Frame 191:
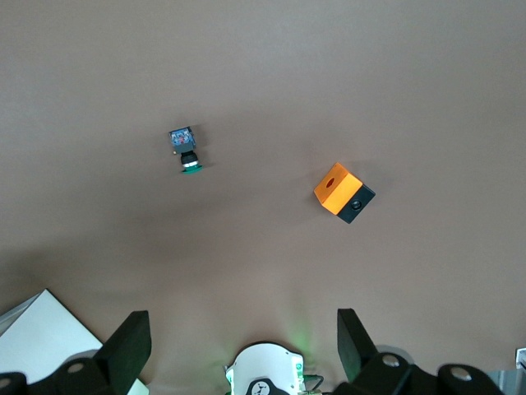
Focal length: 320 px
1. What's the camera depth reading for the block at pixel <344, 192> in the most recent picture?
54.0 centimeters
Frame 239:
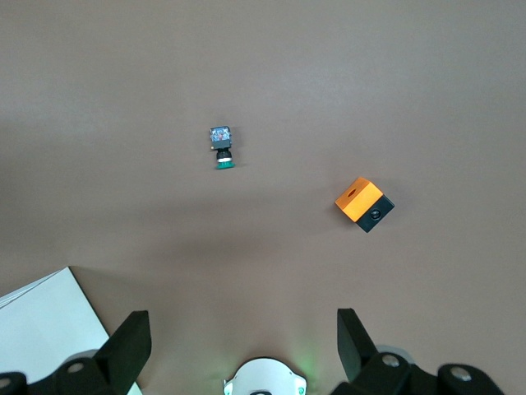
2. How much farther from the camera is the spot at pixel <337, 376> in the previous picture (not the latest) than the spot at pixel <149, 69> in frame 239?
20.8 centimeters
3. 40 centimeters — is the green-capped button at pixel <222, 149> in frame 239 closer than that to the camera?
No
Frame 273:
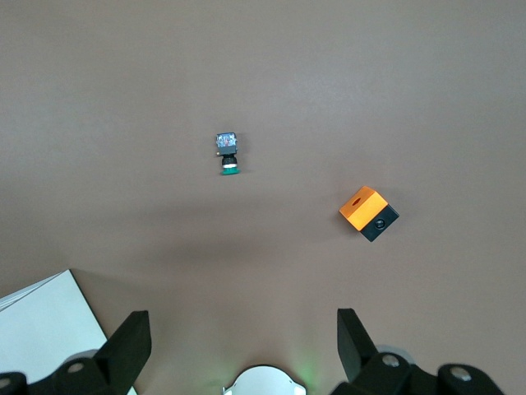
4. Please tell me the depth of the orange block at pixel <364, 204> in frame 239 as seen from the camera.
57.0 centimeters
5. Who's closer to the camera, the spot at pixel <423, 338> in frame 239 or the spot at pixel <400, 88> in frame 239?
The spot at pixel <400, 88> in frame 239
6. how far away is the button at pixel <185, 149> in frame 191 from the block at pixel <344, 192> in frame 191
28.1 centimeters
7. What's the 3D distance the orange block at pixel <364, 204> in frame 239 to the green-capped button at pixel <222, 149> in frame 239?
28.4 centimeters
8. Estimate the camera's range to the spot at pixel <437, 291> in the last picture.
67.9 centimeters
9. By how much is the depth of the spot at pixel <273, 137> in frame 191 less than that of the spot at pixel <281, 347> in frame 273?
13.8 centimeters
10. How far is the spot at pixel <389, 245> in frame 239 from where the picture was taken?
66.5 centimeters
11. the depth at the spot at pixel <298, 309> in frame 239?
70.0 centimeters
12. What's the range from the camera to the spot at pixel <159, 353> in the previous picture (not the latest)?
73.1 centimeters
